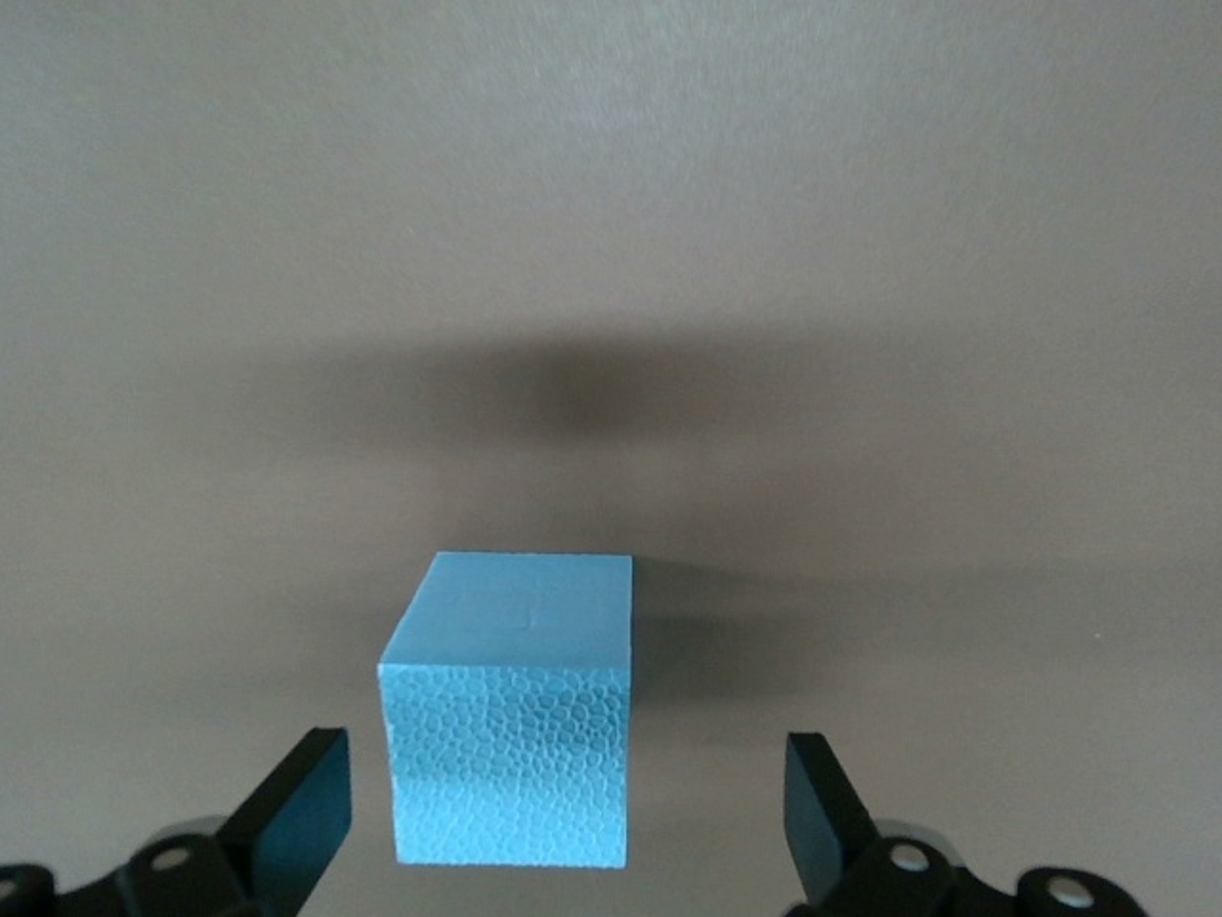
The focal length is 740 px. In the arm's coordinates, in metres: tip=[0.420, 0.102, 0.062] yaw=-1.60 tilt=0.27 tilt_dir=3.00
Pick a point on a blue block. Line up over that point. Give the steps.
Blue block: pixel (506, 660)
Spot straight below the gripper: (573, 719)
Offset right in the picture ~ -0.015 m
Offset up in the picture ~ 0.014 m
Picture right, in the arm's axes = (cos(yaw), sin(yaw)) = (cos(-1.60), sin(-1.60)) = (-0.029, -1.000)
Picture up, in the arm's axes = (-sin(yaw), cos(yaw)) = (1.000, -0.029)
Move = offset right * picture right + offset up * picture up = -0.015 * (-0.029, -1.000) + 0.014 * (1.000, -0.029) = (0.014, 0.015) m
Goal = tip + move = (0.420, 0.102) + (0.014, 0.015) = (0.434, 0.117) m
Length of the move = sqrt(0.014**2 + 0.015**2) = 0.021 m
Lined up to begin with (within 0.02 m)? 0.021 >= 0.02, so no
